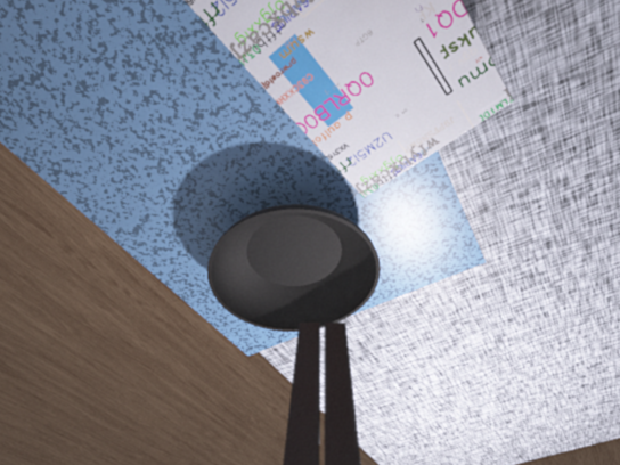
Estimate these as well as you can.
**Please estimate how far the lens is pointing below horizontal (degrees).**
50°

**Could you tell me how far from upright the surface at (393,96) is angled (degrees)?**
90°

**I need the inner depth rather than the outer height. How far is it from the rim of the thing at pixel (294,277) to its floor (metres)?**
0.031 m

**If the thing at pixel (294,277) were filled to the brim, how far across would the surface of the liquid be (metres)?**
0.144 m

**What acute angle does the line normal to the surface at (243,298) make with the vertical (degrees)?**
49°

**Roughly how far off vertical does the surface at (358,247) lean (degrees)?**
49°

